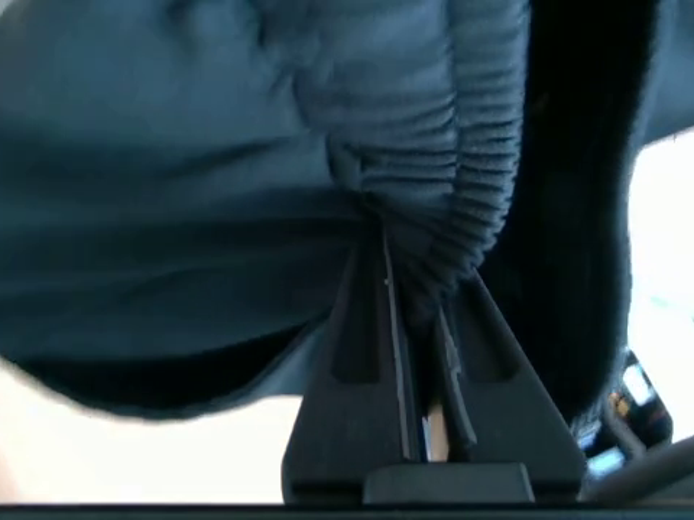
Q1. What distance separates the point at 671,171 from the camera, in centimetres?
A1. 112

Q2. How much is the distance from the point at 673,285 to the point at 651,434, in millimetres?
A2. 436

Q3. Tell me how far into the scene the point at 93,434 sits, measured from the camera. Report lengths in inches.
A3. 54

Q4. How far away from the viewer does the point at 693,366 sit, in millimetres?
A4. 867

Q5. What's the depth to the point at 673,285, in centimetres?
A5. 111

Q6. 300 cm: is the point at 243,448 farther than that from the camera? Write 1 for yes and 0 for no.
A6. 0

